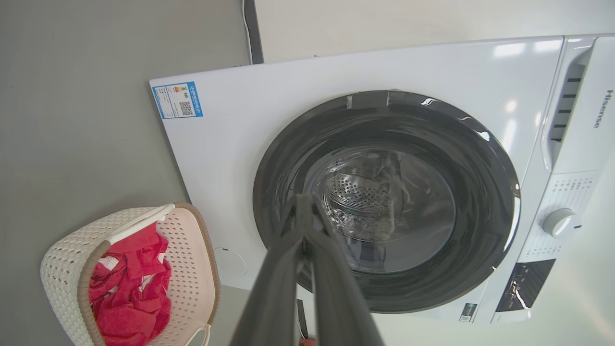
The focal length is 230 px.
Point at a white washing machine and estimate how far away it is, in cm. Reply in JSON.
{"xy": [443, 140], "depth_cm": 38.7}
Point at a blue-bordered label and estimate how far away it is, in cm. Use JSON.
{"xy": [176, 96], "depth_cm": 46.8}
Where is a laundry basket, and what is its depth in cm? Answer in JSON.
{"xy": [73, 255], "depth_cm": 28.7}
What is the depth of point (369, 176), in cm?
49.5
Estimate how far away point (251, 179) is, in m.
0.517
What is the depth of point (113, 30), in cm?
41.1
